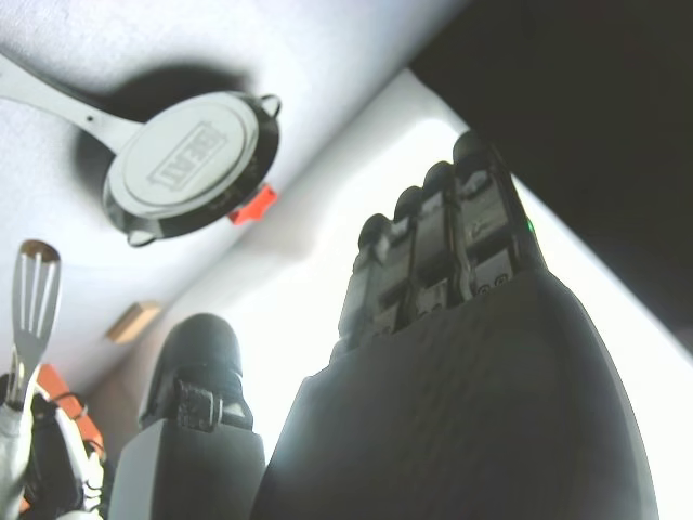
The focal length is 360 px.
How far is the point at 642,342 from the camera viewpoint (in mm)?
437

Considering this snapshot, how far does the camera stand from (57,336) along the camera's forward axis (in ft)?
1.192

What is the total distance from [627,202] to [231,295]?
2.105ft

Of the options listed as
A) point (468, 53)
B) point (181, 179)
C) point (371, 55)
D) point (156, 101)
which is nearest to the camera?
point (156, 101)

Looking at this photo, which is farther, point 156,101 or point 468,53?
point 468,53

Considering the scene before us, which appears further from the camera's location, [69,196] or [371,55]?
[371,55]

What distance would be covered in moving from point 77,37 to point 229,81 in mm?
112

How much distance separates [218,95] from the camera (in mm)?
255

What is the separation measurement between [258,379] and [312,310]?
0.127 m

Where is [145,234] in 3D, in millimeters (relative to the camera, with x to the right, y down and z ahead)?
(-189, -35, 299)

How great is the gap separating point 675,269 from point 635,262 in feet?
0.210

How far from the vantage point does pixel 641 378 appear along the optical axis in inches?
17.07

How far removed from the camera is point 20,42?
15.7cm

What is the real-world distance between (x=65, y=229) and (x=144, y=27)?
16.1 cm

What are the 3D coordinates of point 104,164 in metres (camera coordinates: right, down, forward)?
(-0.184, -0.078, 0.244)

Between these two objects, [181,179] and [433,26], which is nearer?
[181,179]

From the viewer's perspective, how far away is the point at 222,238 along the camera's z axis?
468mm

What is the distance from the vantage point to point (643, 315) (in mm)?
443

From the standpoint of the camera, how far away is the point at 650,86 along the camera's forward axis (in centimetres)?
55.1

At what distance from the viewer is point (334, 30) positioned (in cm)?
31.7

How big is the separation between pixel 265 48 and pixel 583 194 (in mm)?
529

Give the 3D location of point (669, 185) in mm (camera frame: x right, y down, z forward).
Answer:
(490, -149, 577)

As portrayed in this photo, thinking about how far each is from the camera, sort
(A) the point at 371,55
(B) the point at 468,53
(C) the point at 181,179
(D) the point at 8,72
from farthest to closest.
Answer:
(B) the point at 468,53 → (A) the point at 371,55 → (C) the point at 181,179 → (D) the point at 8,72
